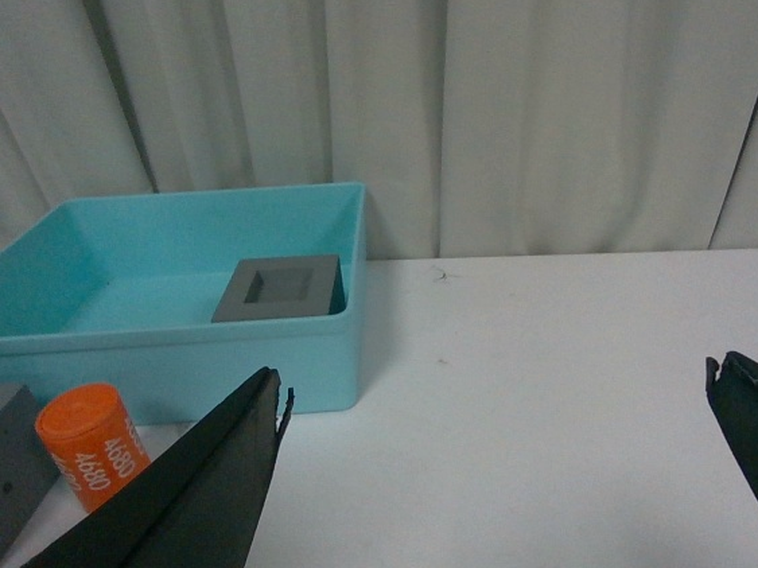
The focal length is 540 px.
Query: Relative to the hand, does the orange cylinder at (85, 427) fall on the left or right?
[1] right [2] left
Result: [2] left
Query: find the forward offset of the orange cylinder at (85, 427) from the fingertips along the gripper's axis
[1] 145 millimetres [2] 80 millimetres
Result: [1] 145 millimetres
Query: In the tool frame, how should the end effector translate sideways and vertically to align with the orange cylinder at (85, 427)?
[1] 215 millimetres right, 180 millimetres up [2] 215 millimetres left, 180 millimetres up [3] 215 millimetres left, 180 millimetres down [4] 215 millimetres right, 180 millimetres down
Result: [3] 215 millimetres left, 180 millimetres down
